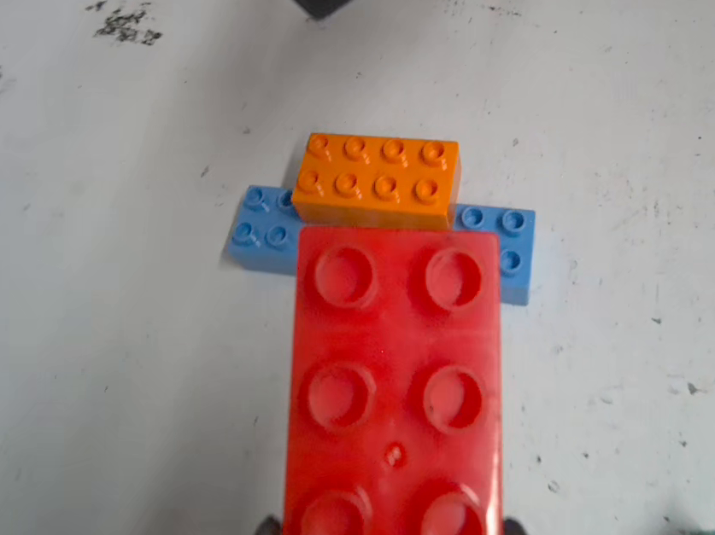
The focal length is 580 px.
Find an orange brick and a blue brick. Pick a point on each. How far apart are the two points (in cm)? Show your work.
Orange brick: pixel (372, 180), depth ≈ 22.9 cm
Blue brick: pixel (264, 241), depth ≈ 24.8 cm
Difference in the image plane ≈ 5.2 cm
Depth difference = 24.8 − 22.9 = 1.9 cm
Straight-line distance = √(difference in the image plane² + depth difference²) = √(5.2² + 1.9²) = 5.5 cm
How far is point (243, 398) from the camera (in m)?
0.237
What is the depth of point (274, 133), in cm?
29.8
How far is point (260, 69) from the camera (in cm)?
32.1
